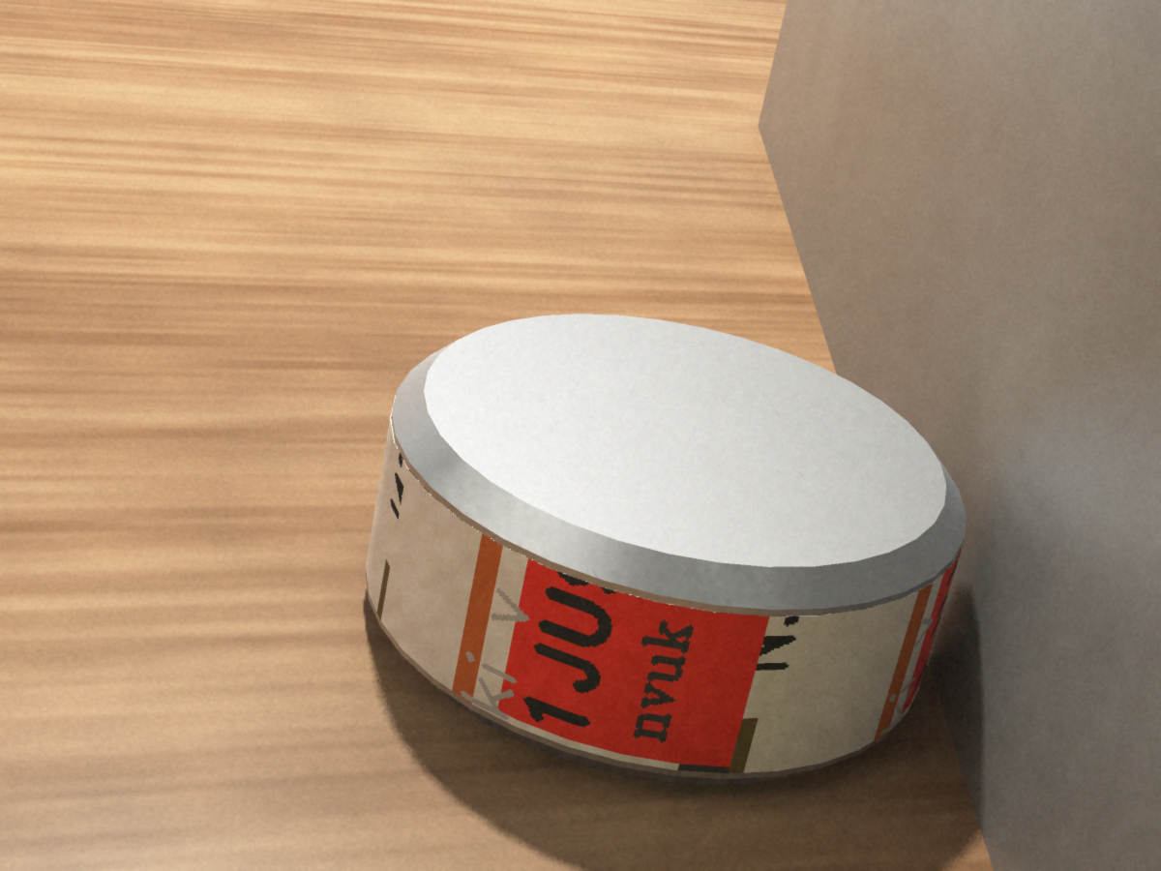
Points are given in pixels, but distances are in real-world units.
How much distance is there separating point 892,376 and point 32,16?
263 millimetres

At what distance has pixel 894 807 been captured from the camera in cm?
29.5

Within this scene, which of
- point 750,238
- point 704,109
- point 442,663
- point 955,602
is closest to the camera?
point 442,663

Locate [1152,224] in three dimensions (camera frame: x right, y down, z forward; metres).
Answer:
(0.071, -0.026, 0.265)

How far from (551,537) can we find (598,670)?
0.02m

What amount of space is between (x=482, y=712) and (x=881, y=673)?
5.5cm

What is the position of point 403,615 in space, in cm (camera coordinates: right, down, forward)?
(-2.5, 2.5, 29.6)

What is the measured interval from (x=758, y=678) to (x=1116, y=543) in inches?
1.97

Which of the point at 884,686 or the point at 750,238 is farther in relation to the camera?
the point at 750,238

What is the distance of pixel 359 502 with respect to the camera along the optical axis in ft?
1.13

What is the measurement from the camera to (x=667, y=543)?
27.7 cm

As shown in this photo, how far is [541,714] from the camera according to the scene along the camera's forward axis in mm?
284

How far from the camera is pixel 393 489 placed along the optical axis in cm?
29.8

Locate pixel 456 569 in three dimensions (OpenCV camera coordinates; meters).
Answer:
(-0.017, 0.018, 0.285)

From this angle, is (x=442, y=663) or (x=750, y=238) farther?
(x=750, y=238)

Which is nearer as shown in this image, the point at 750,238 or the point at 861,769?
the point at 861,769

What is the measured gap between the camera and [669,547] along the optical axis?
0.905 feet

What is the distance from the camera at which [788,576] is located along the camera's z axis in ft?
0.91

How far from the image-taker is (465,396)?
0.998ft

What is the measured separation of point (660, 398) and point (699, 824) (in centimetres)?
6.6

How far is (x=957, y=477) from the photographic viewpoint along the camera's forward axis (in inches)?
13.05

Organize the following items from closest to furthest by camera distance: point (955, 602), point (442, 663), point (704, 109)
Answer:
1. point (442, 663)
2. point (955, 602)
3. point (704, 109)

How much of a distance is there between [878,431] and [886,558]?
0.04 meters
